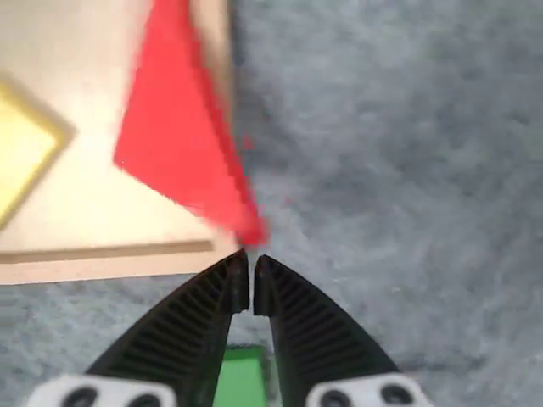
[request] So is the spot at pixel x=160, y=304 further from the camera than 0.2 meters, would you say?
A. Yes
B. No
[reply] B
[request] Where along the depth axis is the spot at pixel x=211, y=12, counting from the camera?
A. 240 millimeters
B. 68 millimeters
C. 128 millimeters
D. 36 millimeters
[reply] C
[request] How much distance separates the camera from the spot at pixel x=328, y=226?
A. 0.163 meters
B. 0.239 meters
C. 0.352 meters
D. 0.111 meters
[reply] A
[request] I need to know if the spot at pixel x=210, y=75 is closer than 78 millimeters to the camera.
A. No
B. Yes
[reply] A
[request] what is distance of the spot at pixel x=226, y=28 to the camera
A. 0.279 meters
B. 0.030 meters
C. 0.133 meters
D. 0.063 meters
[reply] C
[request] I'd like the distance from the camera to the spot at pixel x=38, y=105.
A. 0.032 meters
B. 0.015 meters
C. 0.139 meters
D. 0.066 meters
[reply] C
